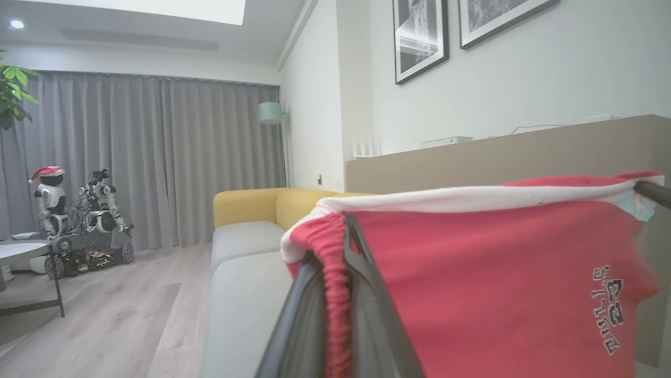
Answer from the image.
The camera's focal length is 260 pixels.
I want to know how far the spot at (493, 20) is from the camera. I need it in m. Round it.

1.04 m.

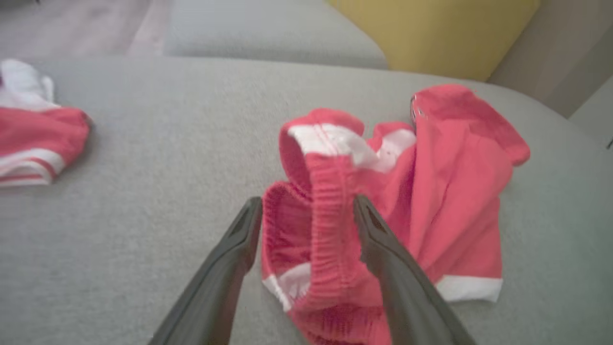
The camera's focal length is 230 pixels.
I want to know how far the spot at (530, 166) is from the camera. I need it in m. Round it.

0.29 m.

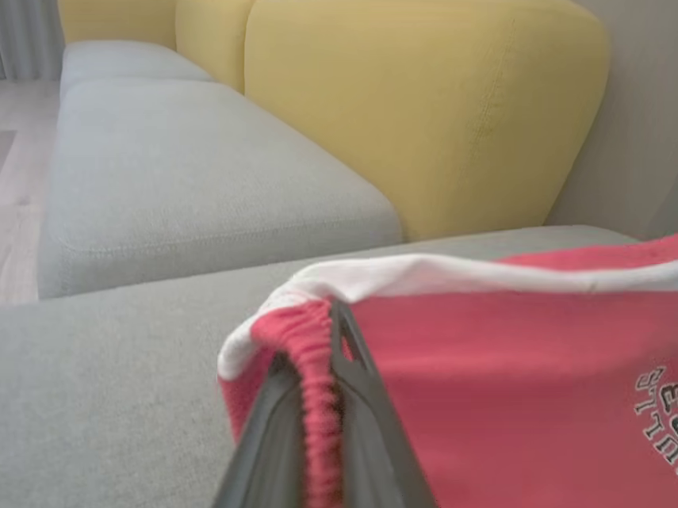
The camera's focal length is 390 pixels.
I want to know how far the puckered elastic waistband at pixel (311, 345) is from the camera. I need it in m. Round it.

0.08 m.

